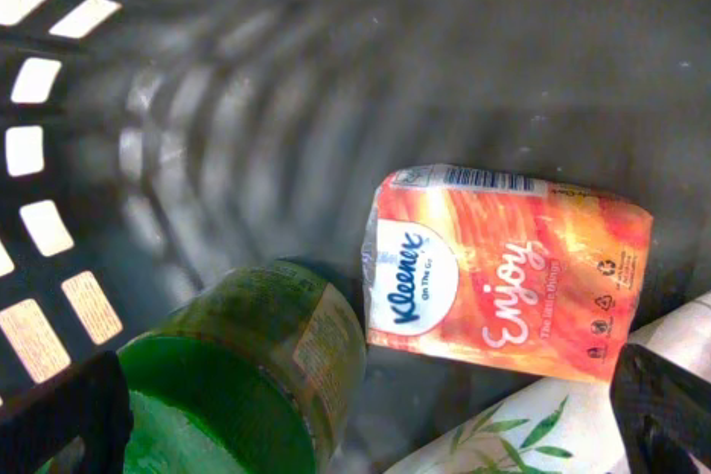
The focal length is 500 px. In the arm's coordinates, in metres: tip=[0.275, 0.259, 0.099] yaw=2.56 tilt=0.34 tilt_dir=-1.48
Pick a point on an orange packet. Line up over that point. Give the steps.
Orange packet: pixel (504, 253)
Spot straight below the gripper: (411, 280)
Offset right in the picture ≈ 0.027 m
Offset up in the picture ≈ 0.010 m
Picture right, in the arm's axes = (cos(yaw), sin(yaw)) = (cos(2.56), sin(2.56)) = (-0.836, 0.549)
Picture up, in the arm's axes = (-sin(yaw), cos(yaw)) = (-0.549, -0.836)
Move = offset right * picture right + offset up * picture up = 0.027 * (-0.836, 0.549) + 0.010 * (-0.549, -0.836) = (-0.028, 0.006) m
Goal = tip + move = (0.275, 0.259) + (-0.028, 0.006) = (0.247, 0.265) m
Length of the move = sqrt((-0.028)^2 + 0.006^2) = 0.029 m
Lined up to begin with (within 0.02 m)? 0.029 >= 0.02, so no
